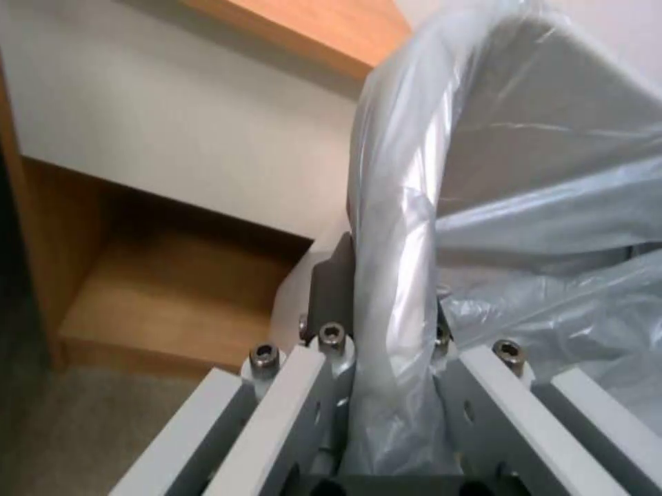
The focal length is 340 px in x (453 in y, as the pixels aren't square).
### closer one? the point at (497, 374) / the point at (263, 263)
the point at (497, 374)

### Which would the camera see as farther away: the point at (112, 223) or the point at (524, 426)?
the point at (112, 223)

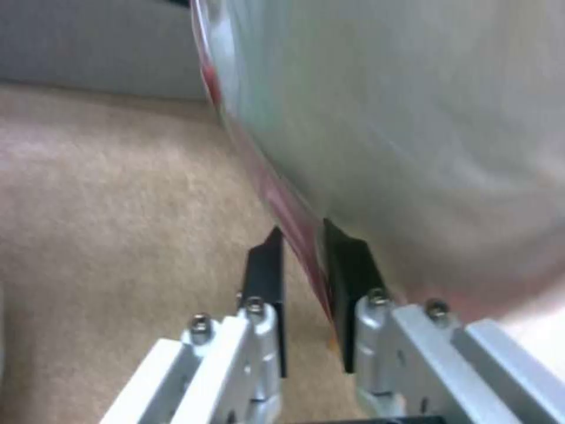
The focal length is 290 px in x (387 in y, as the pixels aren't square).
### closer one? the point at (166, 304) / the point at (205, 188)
the point at (166, 304)

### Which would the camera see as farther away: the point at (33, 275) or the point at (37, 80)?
the point at (37, 80)

